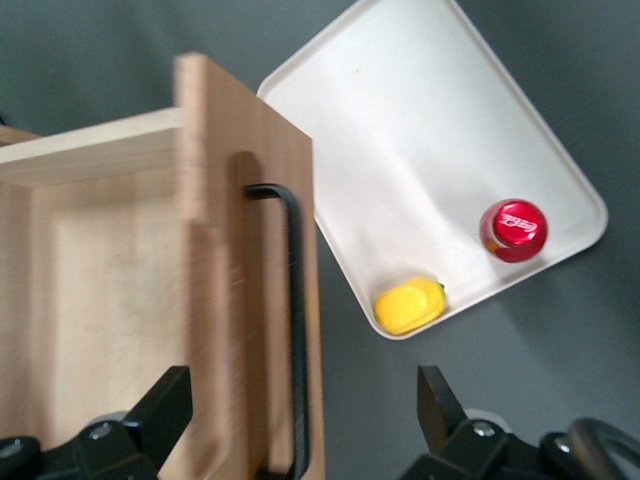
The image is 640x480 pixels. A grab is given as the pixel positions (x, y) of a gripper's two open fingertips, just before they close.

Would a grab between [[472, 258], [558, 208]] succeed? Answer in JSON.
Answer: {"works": true}

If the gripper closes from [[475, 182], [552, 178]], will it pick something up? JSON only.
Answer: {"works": false, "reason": "misses"}

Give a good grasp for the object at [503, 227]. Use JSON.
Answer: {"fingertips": [[480, 201], [545, 264]]}

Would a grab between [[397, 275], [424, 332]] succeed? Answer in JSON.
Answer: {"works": true}

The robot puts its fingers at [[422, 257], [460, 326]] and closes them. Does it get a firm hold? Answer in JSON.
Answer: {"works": false, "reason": "slips"}

